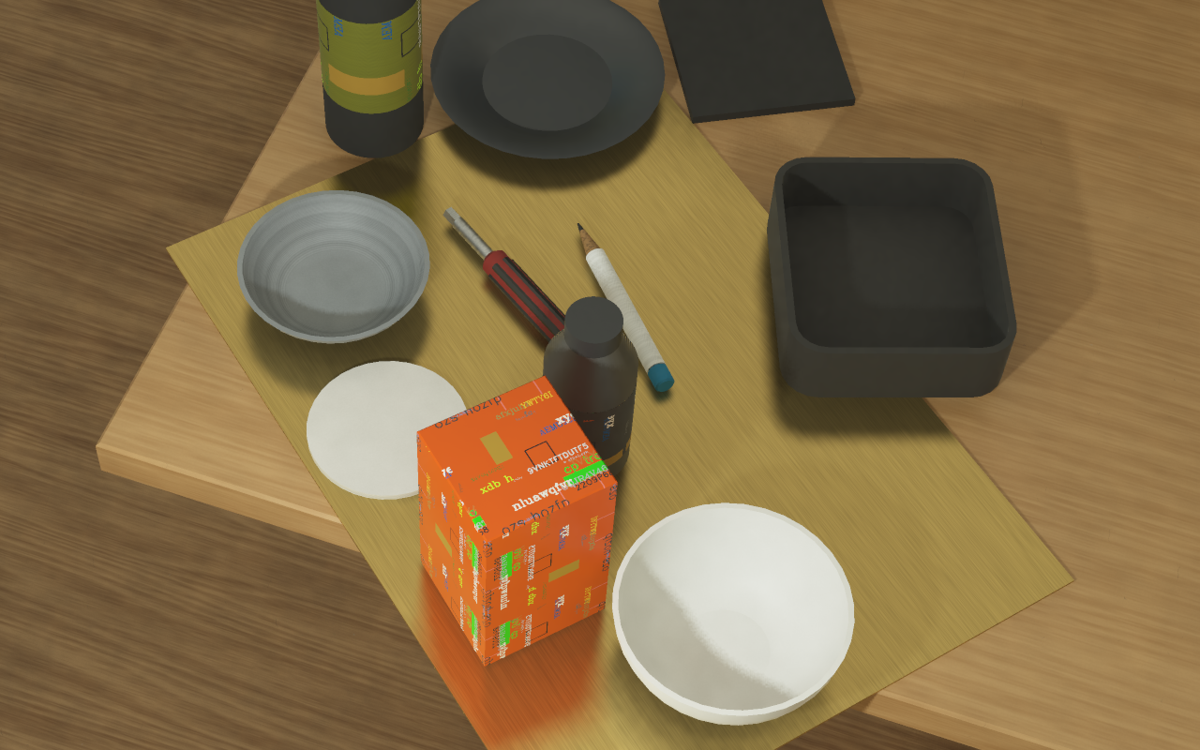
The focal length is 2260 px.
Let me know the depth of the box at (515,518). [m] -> 1.07 metres.
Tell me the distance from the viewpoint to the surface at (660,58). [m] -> 1.40 metres.
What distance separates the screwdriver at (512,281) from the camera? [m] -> 1.29 metres.
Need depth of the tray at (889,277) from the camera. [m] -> 1.33 metres.
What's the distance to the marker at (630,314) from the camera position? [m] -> 1.29 metres.
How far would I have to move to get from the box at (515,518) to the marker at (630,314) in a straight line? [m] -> 0.25 metres.
